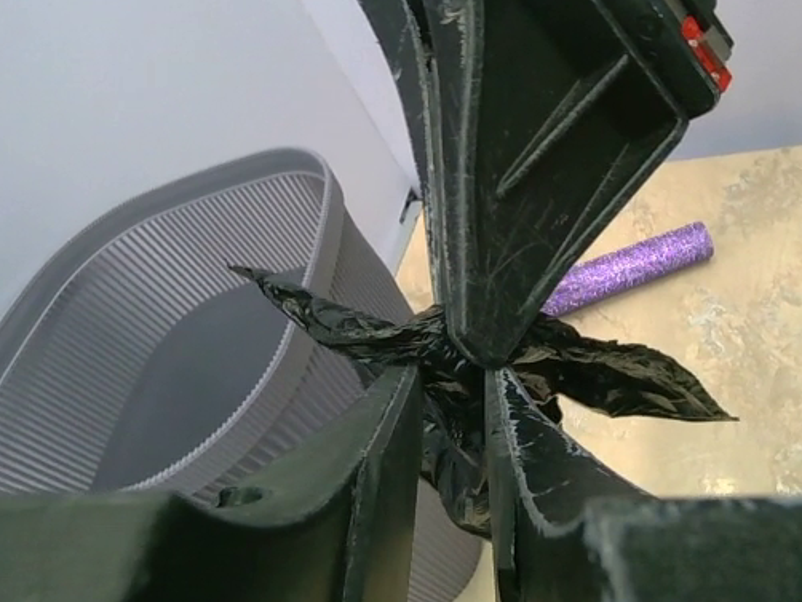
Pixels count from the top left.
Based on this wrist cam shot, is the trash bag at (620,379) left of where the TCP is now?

No.

